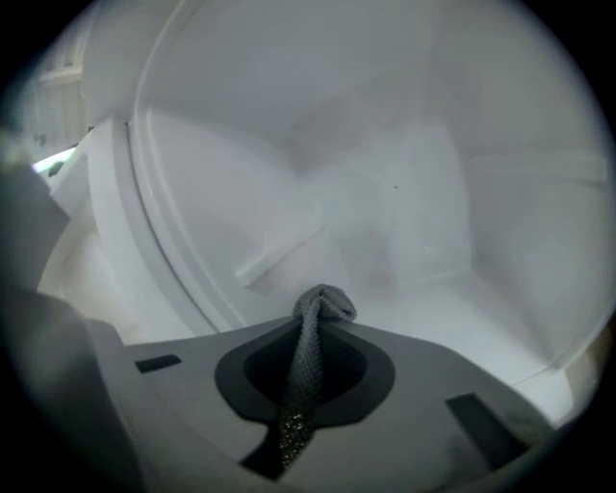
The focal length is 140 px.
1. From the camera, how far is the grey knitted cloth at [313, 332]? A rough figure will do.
Around 0.09 meters.
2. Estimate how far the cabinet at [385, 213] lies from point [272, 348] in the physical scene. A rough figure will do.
approx 0.17 meters
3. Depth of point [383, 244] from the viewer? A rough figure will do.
Maybe 0.17 meters.
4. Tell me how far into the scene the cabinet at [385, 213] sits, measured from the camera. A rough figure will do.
The depth is 0.16 meters.
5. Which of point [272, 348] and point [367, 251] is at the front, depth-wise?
point [272, 348]
